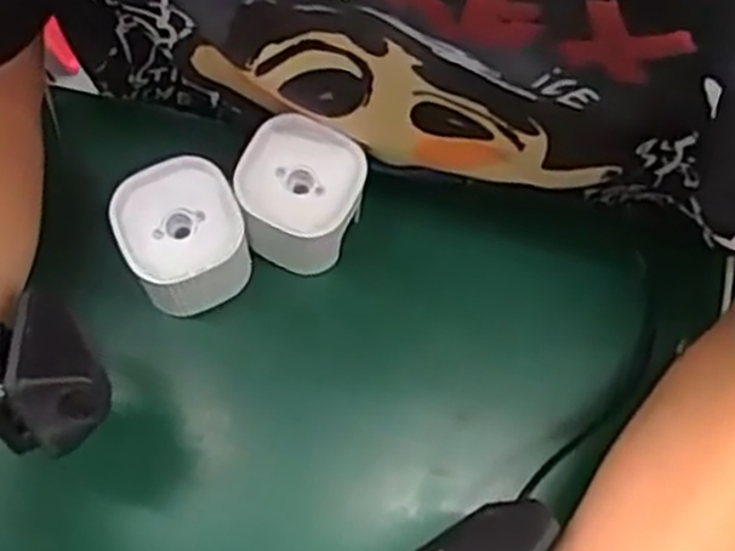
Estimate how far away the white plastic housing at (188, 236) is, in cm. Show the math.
Endpoints: (153, 164), (215, 308)
Physical span ≈ 7.4 cm
Span in the image = √((215 - 153)² + (308 - 164)²) = 157 px
Focal length ≈ 950 px
Depth = focal length · physical span / span in the image = 950 · 7.4 / 157 = 44.8 cm
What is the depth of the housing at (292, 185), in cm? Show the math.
Endpoints: (324, 124), (265, 259)
Physical span ≈ 7.0 cm
Span in the image = √((324 - 265)² + (259 - 124)²) = 147 px
Depth = focal length · physical span / span in the image = 950 · 7.0 / 147 = 45.2 cm
